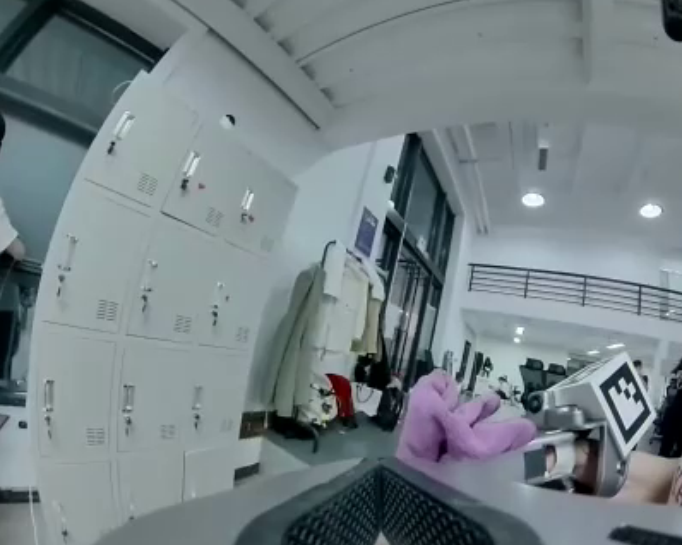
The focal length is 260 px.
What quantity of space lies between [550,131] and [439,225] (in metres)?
2.80

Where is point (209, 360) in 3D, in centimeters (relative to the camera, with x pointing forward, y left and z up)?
(104.7, 58.2, -36.1)

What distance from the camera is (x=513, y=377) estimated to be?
5.91 meters

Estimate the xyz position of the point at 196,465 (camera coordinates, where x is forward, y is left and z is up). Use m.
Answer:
(0.921, 0.702, -0.835)

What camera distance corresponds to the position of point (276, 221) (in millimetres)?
1341

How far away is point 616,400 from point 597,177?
661.9 cm

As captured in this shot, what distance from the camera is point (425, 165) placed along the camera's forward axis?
4714 millimetres

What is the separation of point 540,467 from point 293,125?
2.28 m

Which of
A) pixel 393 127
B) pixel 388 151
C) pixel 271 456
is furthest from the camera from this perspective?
pixel 388 151

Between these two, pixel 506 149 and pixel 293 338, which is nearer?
pixel 293 338

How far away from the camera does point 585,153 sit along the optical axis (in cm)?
364.7

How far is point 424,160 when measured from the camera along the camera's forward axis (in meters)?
4.65

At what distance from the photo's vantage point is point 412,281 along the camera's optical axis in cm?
447.1

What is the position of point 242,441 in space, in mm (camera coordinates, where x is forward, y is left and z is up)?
(1530, 726, -1134)

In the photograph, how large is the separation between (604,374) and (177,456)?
1.37m

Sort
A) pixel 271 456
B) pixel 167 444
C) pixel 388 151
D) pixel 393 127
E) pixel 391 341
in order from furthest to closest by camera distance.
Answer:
pixel 391 341 > pixel 388 151 > pixel 393 127 > pixel 271 456 > pixel 167 444

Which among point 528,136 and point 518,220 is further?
point 518,220

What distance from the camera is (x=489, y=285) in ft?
19.45

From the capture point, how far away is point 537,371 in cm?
288.4

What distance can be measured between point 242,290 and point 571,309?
6.68m

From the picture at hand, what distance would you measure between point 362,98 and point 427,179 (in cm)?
330.2

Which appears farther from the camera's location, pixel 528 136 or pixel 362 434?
pixel 528 136

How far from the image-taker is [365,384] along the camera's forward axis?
95.13 inches
